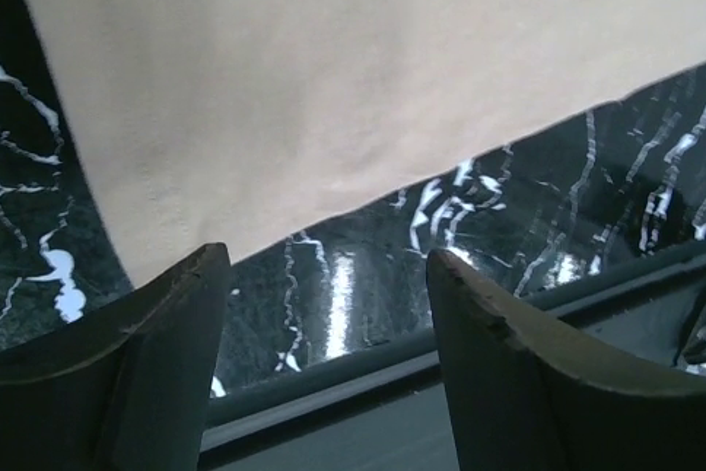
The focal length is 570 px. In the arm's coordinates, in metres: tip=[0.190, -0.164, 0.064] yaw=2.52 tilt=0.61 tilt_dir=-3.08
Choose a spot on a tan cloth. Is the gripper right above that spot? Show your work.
Tan cloth: at (292, 22)
Going straight down, the gripper lands at: (249, 174)
Offset right in the image: about 0.016 m
Offset up in the image: about 0.050 m
Image right, in the arm's axes = (cos(yaw), sin(yaw)) = (cos(2.52), sin(2.52)) = (-0.813, 0.582)
Image up, in the arm's axes = (-sin(yaw), cos(yaw)) = (-0.582, -0.813)
Move = offset right * image right + offset up * image up = 0.016 * (-0.813, 0.582) + 0.050 * (-0.582, -0.813) = (-0.042, -0.031) m
Goal = tip + move = (0.190, -0.164) + (-0.042, -0.031) = (0.148, -0.195) m
Length of the move = sqrt((-0.042)^2 + (-0.031)^2) = 0.052 m
Lined up (within 0.02 m)? 0.052 >= 0.02, so no
